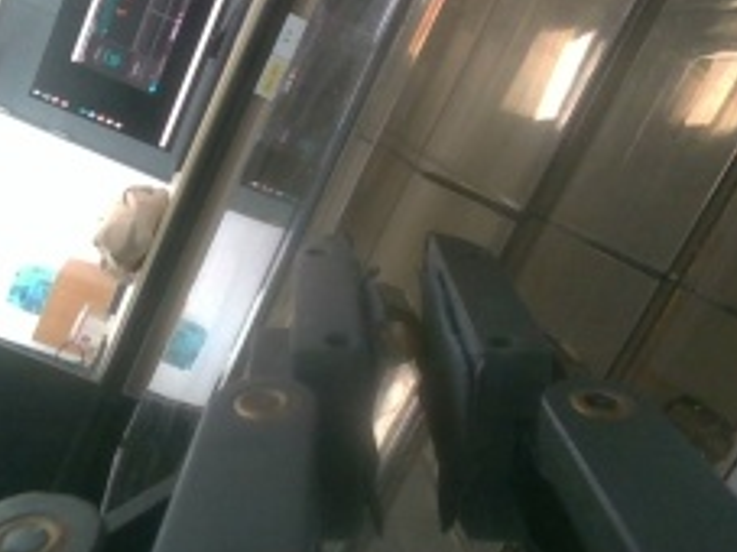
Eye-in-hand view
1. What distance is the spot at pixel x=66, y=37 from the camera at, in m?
Depth: 1.599m.
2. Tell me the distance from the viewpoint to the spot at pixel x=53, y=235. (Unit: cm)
Approximately 340.6cm.
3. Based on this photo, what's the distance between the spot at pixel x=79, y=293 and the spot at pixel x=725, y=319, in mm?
Somewhere around 3268mm.
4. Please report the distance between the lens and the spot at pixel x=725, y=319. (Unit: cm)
It's roughly 13.8cm from the lens.
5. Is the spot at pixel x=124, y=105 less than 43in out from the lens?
no
